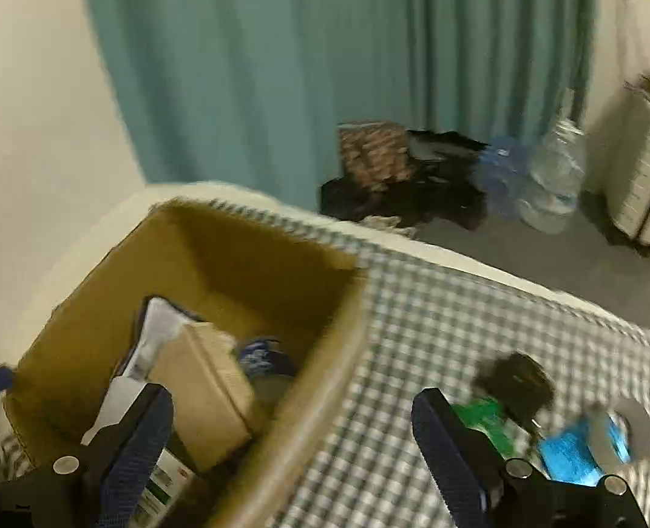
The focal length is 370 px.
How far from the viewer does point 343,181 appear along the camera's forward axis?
58.45 inches

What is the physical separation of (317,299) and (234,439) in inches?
5.40

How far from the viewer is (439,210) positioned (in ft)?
4.600

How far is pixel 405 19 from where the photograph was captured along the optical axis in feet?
4.931

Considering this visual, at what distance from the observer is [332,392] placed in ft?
0.843

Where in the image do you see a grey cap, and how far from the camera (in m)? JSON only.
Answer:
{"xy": [591, 441], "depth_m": 0.264}

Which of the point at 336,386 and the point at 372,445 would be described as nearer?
the point at 336,386

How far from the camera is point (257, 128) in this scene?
35.04 inches

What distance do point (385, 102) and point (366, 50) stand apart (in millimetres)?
353

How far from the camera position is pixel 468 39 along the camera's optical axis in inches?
57.98

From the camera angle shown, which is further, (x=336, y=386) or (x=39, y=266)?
(x=39, y=266)

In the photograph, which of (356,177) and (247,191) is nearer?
(247,191)

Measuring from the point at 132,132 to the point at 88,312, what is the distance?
53.2 centimetres

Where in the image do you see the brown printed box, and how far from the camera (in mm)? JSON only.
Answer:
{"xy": [203, 392], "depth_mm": 244}

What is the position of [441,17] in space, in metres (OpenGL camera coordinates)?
(0.581, 1.191, -1.448)

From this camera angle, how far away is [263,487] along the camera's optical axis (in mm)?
186

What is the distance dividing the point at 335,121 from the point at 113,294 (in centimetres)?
113.7

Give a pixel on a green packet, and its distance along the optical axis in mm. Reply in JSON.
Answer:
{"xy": [485, 420], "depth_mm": 277}

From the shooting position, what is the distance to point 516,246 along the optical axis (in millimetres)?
1291

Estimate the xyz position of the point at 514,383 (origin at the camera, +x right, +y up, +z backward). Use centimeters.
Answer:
(17.8, -10.6, -30.0)
